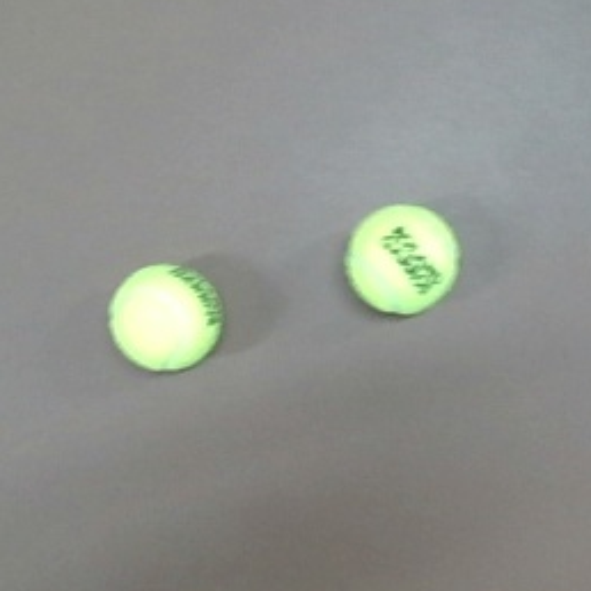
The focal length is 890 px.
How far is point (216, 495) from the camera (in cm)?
61.4
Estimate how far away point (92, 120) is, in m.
0.585
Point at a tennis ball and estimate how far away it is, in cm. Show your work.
Pixel: (166, 314)
Edge pixels: (111, 317), (221, 317)
Span in pixels = 221 − 111 = 110 px
Actual span ≈ 6.8 cm
Distance = focal length × actual span ÷ span in pixels = 890 × 6.8 ÷ 110 = 55.0 cm
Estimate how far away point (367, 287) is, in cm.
55.3
